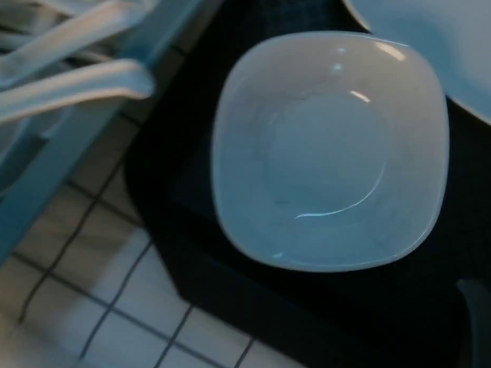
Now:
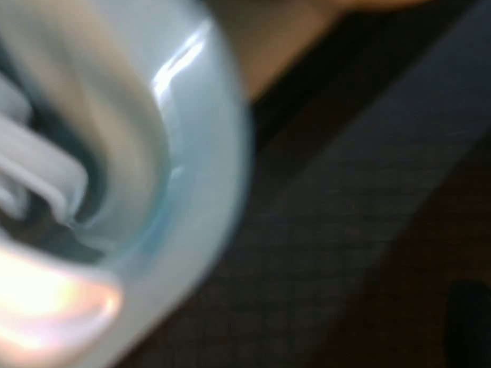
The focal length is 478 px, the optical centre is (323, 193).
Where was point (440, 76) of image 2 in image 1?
out of view
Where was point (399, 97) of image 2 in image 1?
out of view
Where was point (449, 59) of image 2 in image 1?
out of view
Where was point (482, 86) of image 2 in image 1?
out of view
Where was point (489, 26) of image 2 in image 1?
out of view
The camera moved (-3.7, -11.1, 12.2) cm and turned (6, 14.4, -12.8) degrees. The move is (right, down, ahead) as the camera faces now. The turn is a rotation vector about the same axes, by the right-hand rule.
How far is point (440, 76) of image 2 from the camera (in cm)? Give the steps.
Match in image 1: out of view, so can't triangulate
Estimated depth ≈ 17.5 cm
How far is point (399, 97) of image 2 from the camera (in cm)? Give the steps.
Match in image 1: out of view, so can't triangulate
Estimated depth ≈ 17.0 cm
